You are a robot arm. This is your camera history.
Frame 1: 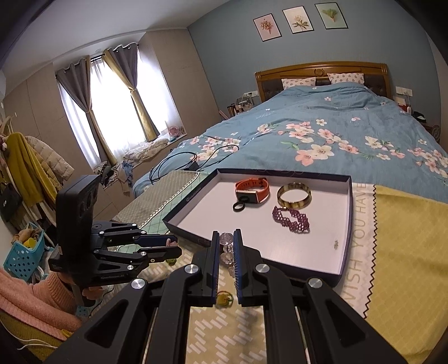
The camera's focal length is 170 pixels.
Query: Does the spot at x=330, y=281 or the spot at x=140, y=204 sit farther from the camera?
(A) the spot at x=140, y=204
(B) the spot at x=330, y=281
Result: (A)
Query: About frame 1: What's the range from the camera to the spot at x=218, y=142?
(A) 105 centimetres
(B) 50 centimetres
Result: (A)
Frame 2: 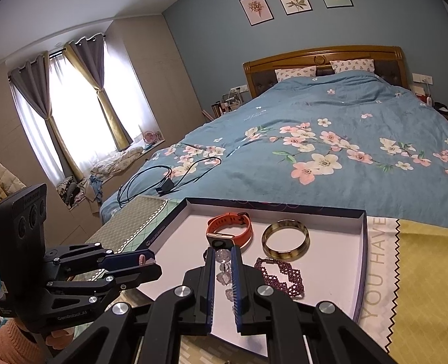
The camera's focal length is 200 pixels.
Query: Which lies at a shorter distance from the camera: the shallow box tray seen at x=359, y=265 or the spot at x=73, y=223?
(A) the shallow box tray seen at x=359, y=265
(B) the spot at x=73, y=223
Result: (A)
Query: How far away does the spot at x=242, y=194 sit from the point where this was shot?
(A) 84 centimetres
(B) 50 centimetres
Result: (B)
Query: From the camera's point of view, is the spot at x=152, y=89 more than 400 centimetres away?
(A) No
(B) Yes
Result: (A)
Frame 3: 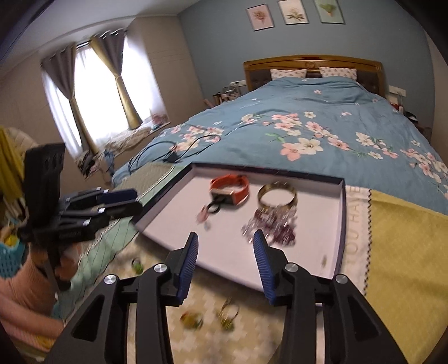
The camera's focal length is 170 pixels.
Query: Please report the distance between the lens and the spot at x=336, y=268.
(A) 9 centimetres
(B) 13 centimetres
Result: (B)
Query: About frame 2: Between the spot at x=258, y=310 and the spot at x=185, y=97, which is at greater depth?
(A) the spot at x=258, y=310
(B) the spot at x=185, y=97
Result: (B)
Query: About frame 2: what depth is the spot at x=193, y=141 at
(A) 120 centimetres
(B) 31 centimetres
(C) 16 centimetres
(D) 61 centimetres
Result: (A)
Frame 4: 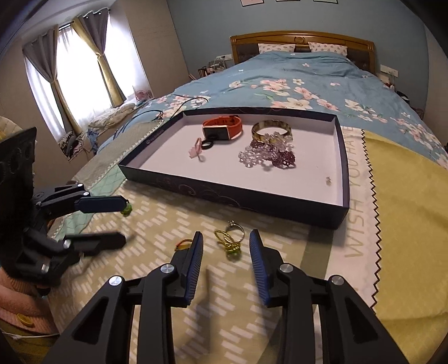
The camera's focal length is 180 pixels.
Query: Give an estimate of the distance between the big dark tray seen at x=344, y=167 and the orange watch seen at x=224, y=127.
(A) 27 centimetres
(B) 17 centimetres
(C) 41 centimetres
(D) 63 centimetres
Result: (B)
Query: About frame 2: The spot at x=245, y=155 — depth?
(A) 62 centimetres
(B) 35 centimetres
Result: (A)
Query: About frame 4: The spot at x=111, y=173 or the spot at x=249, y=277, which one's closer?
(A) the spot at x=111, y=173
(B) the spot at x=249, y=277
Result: (B)
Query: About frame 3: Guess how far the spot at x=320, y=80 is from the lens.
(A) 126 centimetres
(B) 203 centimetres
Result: (A)
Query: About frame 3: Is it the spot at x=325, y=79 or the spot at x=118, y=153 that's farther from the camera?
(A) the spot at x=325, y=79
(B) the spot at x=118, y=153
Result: (B)
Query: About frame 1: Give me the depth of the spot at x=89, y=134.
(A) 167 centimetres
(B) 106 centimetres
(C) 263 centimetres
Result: (A)
